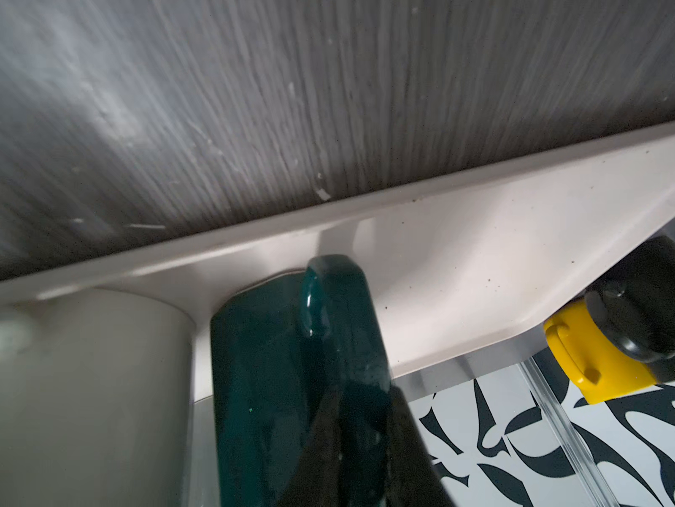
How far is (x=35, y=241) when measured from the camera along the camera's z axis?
9.2 centimetres

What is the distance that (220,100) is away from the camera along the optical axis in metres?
0.071

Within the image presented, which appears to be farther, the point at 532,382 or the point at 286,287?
the point at 532,382

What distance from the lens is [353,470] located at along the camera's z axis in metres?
0.075

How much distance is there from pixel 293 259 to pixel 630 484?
86.6 centimetres

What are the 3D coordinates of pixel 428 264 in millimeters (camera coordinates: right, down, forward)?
(53, 6, 158)

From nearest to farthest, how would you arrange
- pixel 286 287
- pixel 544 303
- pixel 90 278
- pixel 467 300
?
pixel 90 278
pixel 286 287
pixel 467 300
pixel 544 303

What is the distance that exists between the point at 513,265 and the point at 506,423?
2.329 feet

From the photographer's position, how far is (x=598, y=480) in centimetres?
60.4

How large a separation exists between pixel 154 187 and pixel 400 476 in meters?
0.094

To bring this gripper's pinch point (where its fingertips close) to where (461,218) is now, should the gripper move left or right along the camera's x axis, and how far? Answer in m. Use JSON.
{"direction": "right", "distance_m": 0.052}

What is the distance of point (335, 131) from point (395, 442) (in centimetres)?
7.9

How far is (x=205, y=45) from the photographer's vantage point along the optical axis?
0.203 feet

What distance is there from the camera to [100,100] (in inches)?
2.61

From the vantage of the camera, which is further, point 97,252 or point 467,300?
point 467,300

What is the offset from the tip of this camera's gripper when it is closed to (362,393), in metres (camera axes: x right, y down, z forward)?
(0.000, -0.012, -0.017)

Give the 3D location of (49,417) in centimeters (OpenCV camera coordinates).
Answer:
(-7.7, 4.1, 8.5)

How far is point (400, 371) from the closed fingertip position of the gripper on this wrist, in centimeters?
25.6

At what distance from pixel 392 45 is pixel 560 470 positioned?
92.7 centimetres

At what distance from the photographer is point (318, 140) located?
85 mm

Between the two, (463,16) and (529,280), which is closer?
(463,16)

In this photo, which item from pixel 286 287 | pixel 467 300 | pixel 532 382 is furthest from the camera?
pixel 532 382

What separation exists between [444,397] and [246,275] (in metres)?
0.778

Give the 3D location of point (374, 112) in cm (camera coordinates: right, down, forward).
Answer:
(1.1, -3.9, 8.1)

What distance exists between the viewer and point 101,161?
7.7cm

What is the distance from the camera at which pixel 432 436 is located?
702 mm

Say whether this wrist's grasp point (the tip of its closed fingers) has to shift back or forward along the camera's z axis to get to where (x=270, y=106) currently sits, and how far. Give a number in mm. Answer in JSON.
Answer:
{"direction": "back", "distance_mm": 21}
